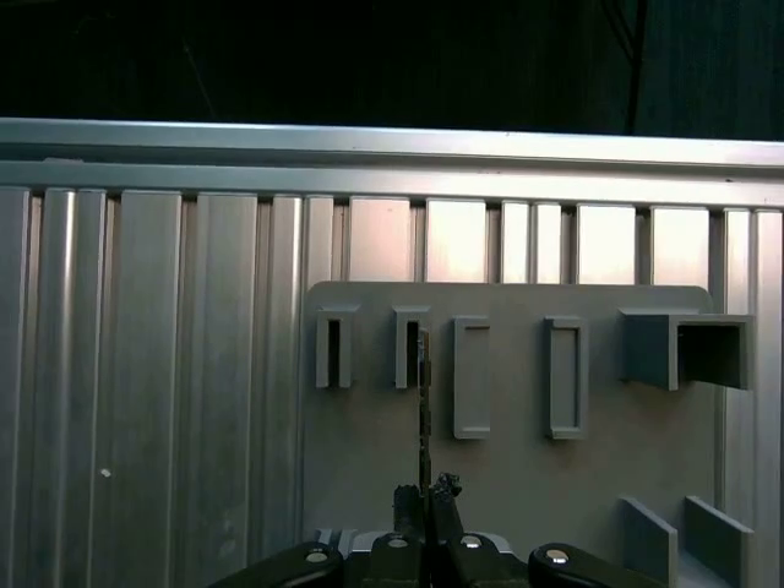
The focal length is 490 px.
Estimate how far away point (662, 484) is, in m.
0.246
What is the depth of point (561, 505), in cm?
24.4
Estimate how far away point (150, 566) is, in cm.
24.6
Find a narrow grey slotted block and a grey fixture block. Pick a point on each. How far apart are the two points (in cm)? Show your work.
Narrow grey slotted block: pixel (472, 330), depth: about 23.7 cm
Grey fixture block: pixel (670, 348), depth: about 21.0 cm
Difference in the image plane: about 8.3 cm
Depth difference = 23.7 - 21.0 = 2.7 cm
Distance = sqrt(difference in the image plane^2 + depth difference^2) = sqrt(8.3^2 + 2.7^2) = 8.7 cm
